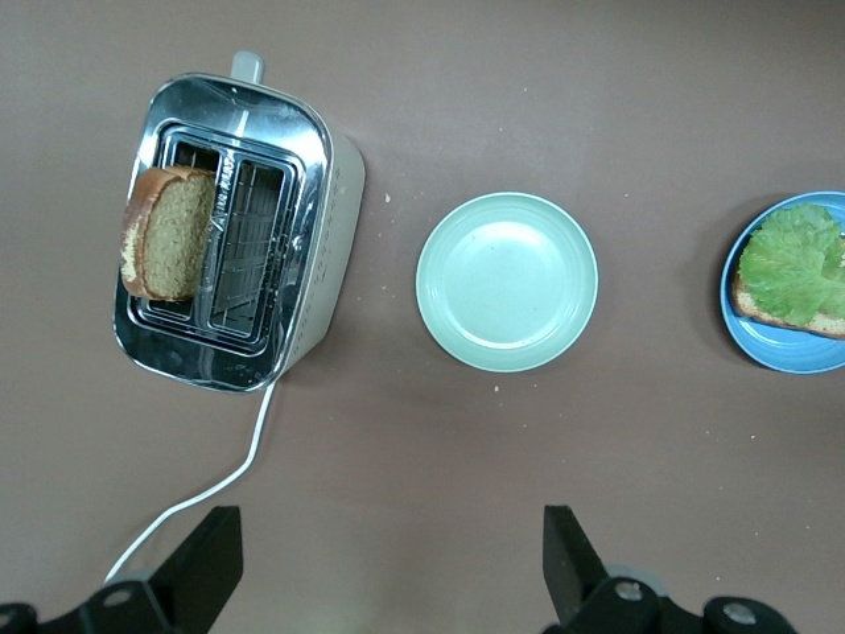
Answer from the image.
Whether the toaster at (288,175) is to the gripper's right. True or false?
False.
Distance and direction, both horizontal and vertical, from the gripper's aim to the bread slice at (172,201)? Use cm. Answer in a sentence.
Move 17.9 centimetres left and 13.3 centimetres up to align with the bread slice at (172,201).
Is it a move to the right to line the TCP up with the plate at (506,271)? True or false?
True.
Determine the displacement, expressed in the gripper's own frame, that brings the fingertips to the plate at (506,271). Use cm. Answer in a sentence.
In the end effector's frame, the offset from the fingertips to the plate at (506,271) is 9.9 centimetres right, 8.3 centimetres up and 42.2 centimetres forward.
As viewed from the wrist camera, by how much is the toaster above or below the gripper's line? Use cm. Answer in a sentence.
Offset is 15.5 centimetres up.
